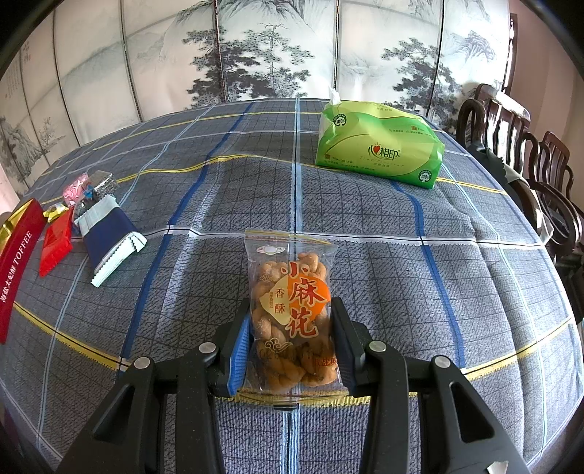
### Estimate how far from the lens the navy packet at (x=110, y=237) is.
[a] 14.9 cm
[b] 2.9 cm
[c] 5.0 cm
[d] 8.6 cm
[a] 14.9 cm

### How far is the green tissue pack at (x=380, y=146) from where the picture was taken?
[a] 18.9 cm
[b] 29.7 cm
[a] 18.9 cm

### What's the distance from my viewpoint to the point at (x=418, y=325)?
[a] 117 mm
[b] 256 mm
[a] 117 mm

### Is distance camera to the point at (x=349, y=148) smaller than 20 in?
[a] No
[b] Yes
[b] Yes

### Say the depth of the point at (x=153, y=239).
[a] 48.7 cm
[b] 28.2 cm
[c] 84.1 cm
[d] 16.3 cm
[d] 16.3 cm

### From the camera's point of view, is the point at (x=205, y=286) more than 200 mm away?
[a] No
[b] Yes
[a] No

